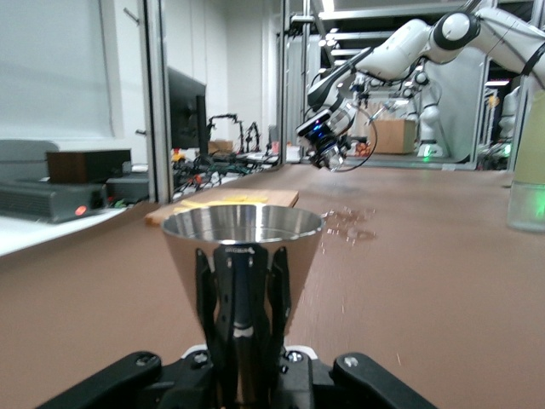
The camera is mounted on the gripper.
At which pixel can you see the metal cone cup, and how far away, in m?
(243, 256), 0.086 metres
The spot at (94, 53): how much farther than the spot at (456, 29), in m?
1.976 metres
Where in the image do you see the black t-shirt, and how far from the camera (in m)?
can't see any black t-shirt
